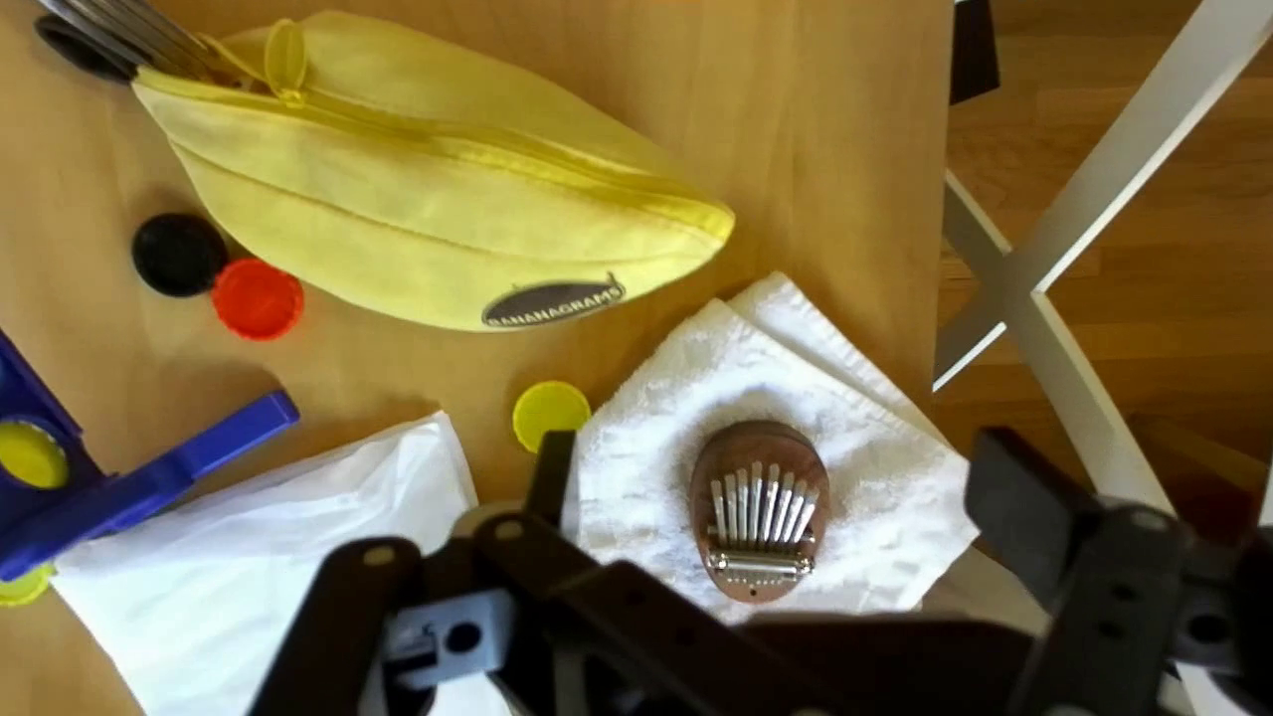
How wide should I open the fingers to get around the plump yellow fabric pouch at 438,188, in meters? 0.097 meters
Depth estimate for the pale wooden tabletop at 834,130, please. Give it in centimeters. 28.2 centimeters
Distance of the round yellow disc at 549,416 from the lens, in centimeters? 29.6 centimeters
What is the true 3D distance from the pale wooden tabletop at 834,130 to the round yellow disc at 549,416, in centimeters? 15.9 centimeters
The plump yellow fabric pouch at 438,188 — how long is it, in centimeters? 19.5 centimeters
